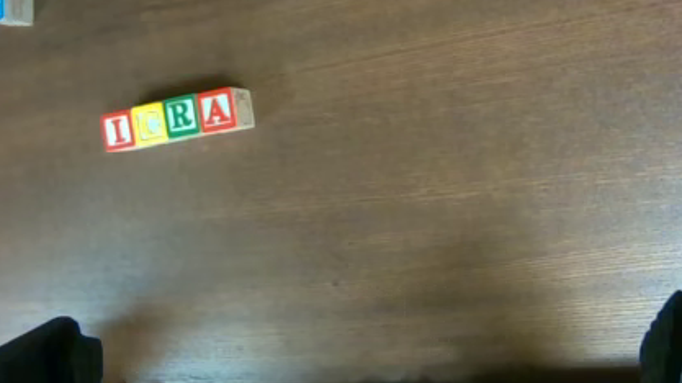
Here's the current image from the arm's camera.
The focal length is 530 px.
the spot at pixel (30, 45) depth estimate (centimeters)	47.4
lens-to-spot at pixel (342, 126) distance (centimeters)	39.5
sensor-to-spot at pixel (658, 241) distance (centimeters)	34.1
